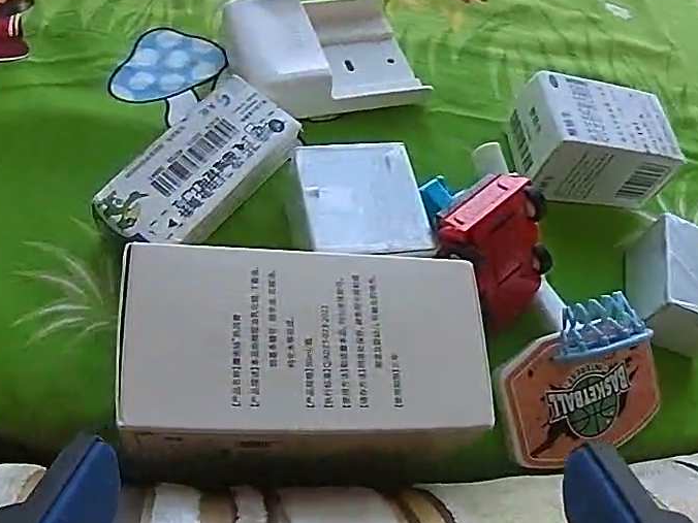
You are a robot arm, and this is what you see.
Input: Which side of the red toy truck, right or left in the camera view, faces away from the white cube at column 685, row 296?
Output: left
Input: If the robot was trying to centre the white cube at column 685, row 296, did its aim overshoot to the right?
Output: no
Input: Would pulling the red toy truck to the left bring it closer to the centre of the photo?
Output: yes
